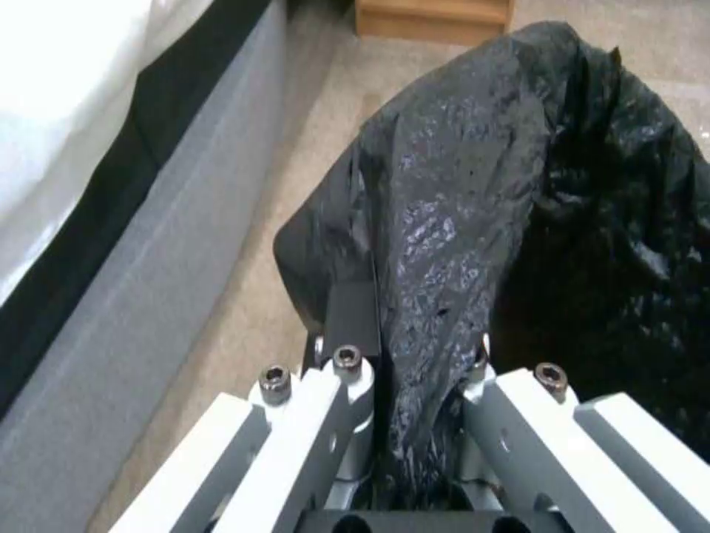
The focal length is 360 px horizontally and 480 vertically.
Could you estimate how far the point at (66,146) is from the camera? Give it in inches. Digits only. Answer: 11.2
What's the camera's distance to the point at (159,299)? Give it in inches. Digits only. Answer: 18.6
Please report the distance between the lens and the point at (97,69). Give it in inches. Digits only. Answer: 11.5
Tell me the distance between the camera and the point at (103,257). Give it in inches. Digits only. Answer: 15.7
